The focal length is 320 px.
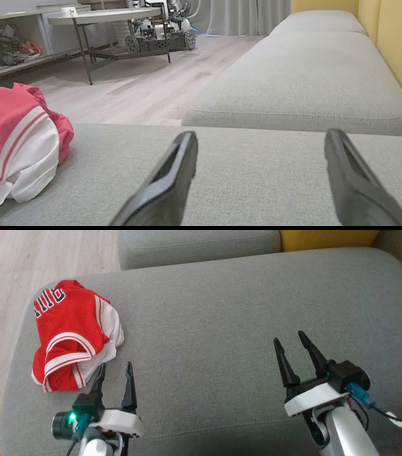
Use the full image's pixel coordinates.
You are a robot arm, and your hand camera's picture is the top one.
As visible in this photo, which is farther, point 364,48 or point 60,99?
point 60,99

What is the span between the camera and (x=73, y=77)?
2.64 m

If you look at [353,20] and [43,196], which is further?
[353,20]

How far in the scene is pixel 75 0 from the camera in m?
3.33

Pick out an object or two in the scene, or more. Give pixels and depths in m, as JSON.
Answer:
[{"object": "low table", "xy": [108, 16], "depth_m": 2.330}]

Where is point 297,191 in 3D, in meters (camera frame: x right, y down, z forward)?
(0.109, 0.090, 0.347)

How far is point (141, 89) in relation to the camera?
7.122 ft

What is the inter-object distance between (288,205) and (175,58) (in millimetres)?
2761

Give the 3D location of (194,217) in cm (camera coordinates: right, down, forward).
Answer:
(-0.6, 11.0, 33.7)

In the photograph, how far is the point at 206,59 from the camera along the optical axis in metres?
2.84

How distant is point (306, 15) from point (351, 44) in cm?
129.8

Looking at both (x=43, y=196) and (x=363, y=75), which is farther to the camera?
(x=363, y=75)

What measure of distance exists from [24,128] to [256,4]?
3.75 metres

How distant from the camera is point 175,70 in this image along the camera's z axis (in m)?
2.57

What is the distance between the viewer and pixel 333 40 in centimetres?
123.4

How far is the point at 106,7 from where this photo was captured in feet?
10.54

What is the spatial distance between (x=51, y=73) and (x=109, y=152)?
8.482 ft

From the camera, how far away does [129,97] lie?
2.03 meters
